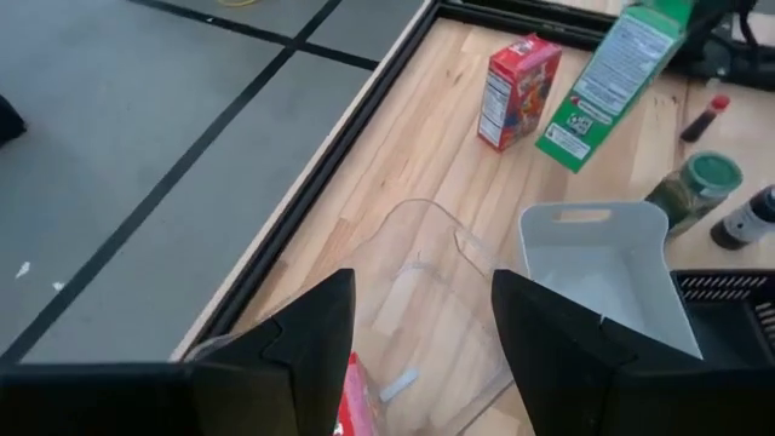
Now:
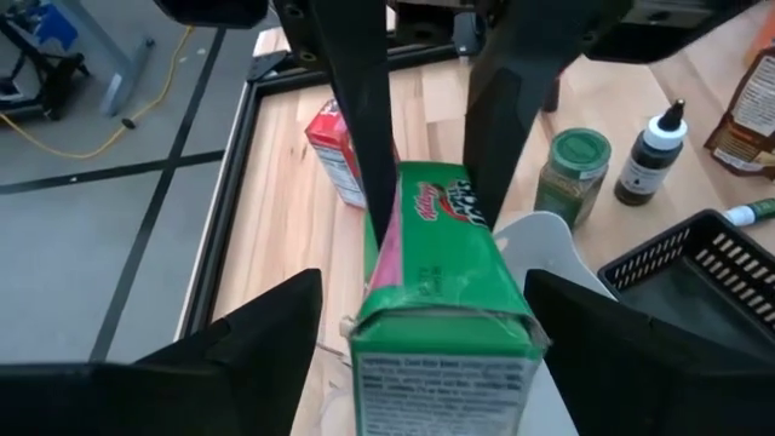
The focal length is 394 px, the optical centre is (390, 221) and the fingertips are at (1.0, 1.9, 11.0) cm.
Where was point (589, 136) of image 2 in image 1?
[728, 163]
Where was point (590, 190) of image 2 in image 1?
[698, 210]
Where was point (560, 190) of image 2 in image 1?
[674, 198]
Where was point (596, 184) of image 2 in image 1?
[705, 209]
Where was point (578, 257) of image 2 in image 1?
[662, 252]
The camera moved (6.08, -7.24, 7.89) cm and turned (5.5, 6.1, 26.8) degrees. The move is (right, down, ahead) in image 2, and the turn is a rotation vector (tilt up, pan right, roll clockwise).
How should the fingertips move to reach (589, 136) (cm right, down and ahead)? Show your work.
Match in image 1: (728, 163)
Lens distortion: small
Corrected for the turn = (728, 163) rotated by (-5.5, -6.1, -26.8) degrees = (609, 80)
Parallax in y = 80 - 136 = -56 px
Pixels from centre = 80 - 221 = -141 px
Depth = (focal length * move down - pixels from centre * move ahead) / parallax = (394 * (-7.24) - (-141) * 7.89) / (-56) = (-2852.56 - (-1112.49)) / (-56) = -1740.07 / (-56) = 31.1 cm
Right of the camera = (x - centre x) * depth / focal length = (589 - 390) * 31.1 / 394 = 15.7 cm
Down from the camera = (y - centre y) * depth / focal length = (136 - 221) * 31.1 / 394 = -6.7 cm
From the fingertips = (right, down, depth) - fingertips = (15.7, -6.7, 31.1) - (1.0, 1.9, 11.0) = (14.7, -8.6, 20.1) cm
Is that point where the fingertips would close? no
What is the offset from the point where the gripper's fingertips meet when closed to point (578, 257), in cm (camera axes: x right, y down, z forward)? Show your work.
Match in image 1: (662, 252)
Lens distortion: small
Corrected for the turn = (662, 252) rotated by (-5.5, -6.1, -26.8) degrees = (599, 177)
Parallax in y = 177 - 257 = -80 px
Pixels from centre = 177 - 221 = -44 px
Depth = (focal length * move down - pixels from centre * move ahead) / parallax = (394 * (-7.24) - (-44) * 7.89) / (-80) = (-2852.56 - (-347.16)) / (-80) = -2505.4 / (-80) = 31.3 cm
Right of the camera = (x - centre x) * depth / focal length = (578 - 390) * 31.3 / 394 = 14.9 cm
Down from the camera = (y - centre y) * depth / focal length = (257 - 221) * 31.3 / 394 = 2.9 cm
From the fingertips = (right, down, depth) - fingertips = (14.9, 2.9, 31.3) - (1.0, 1.9, 11.0) = (13.9, 1.0, 20.3) cm
Is that point where the fingertips would close? no
